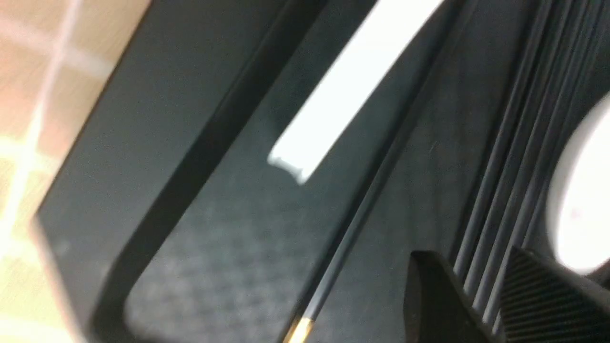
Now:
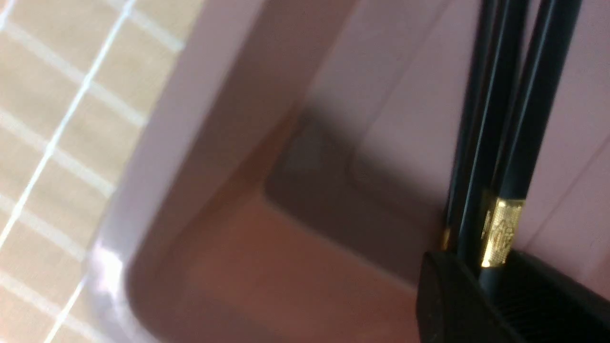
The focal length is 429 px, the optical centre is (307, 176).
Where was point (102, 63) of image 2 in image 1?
out of view
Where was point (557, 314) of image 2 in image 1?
on the gripper
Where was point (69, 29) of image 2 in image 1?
out of view
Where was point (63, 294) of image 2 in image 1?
out of view
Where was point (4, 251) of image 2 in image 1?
out of view
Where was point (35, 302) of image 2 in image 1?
out of view
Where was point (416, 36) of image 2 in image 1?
out of view
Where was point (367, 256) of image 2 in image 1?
out of view
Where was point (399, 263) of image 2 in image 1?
out of view
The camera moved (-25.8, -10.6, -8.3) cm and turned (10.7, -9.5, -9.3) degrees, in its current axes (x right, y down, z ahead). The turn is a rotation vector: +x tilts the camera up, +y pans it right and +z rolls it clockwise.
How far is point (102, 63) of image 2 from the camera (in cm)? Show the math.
In image 1: out of view, so can't triangulate
Estimated depth ~ 21.1 cm
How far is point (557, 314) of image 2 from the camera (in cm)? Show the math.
In image 1: it moves with the camera, so can't triangulate
Estimated depth ~ 9.0 cm
